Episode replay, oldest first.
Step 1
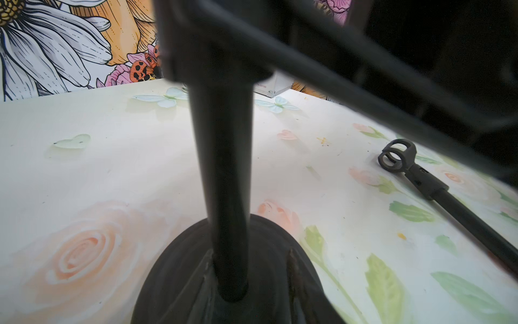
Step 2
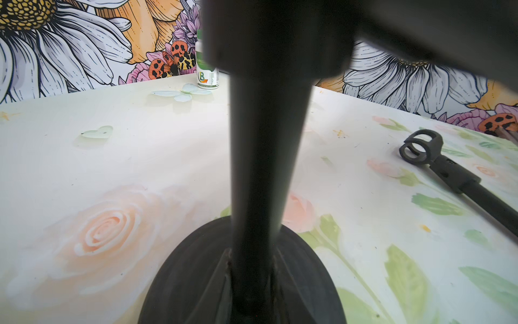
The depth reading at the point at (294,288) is 67 millimeters.
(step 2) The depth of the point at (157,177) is 190 millimeters.
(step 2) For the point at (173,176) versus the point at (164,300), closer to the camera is the point at (164,300).
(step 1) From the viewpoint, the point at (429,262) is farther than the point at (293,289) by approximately 89 millimeters.
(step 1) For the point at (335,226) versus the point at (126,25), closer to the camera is the point at (335,226).
